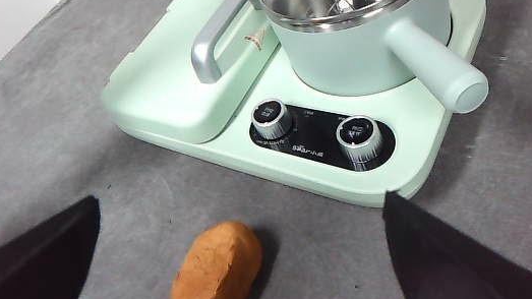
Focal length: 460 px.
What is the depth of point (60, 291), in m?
0.10
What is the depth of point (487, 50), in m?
0.45
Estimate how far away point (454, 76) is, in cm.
29.8
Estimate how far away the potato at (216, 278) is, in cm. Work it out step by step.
Real size: about 6.0 cm
Edges: (183, 262), (249, 294)
Size in pixels = sqrt((249 - 183)^2 + (294 - 262)^2) = 73 px
Depth = focal length * real size / size in pixels = 460 * 6.0 / 73 = 37.8 cm
